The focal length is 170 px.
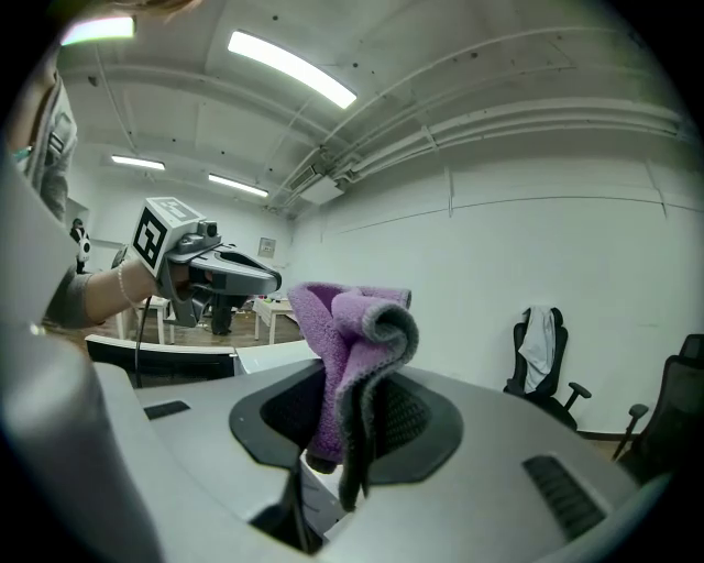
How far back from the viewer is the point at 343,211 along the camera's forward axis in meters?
3.116

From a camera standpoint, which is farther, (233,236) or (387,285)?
(233,236)

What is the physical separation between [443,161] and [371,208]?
1281 millimetres

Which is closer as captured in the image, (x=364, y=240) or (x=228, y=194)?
(x=364, y=240)

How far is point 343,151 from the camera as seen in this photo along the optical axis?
2213 millimetres

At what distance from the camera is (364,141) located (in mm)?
1960

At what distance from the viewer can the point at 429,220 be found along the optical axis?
1842 mm

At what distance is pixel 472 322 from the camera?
1.404 metres

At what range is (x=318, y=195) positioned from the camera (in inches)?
118.84

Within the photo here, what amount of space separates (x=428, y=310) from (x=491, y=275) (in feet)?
2.473

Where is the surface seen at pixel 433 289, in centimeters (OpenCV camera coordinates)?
(90.5, 10.9, 174.6)

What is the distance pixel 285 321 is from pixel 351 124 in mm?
4451

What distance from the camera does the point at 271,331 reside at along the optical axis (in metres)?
2.098

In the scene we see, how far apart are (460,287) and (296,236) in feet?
14.213

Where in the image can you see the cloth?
(350, 330)

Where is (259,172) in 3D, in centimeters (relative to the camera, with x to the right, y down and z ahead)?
(-205.6, -237.0, 299.0)

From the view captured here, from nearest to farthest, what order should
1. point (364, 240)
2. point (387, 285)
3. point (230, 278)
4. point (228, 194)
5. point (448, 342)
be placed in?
1. point (230, 278)
2. point (448, 342)
3. point (387, 285)
4. point (364, 240)
5. point (228, 194)

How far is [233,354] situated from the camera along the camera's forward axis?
0.291 m
